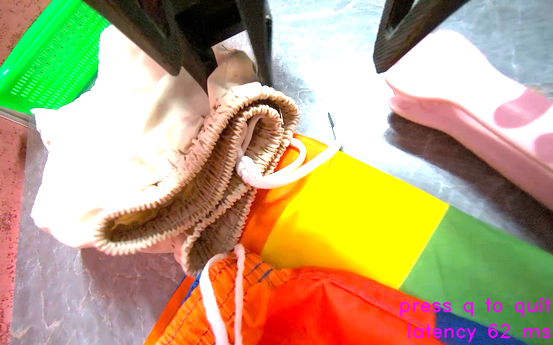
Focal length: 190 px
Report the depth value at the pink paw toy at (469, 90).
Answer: 99 millimetres
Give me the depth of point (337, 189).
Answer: 113 millimetres
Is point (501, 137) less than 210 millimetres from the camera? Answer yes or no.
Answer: yes
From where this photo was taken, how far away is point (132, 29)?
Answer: 66 millimetres
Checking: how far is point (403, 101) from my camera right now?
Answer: 122 millimetres
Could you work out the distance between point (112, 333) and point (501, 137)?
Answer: 318 millimetres
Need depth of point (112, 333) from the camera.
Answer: 182 millimetres
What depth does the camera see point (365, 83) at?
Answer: 160 millimetres
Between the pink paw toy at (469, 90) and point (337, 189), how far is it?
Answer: 81 millimetres
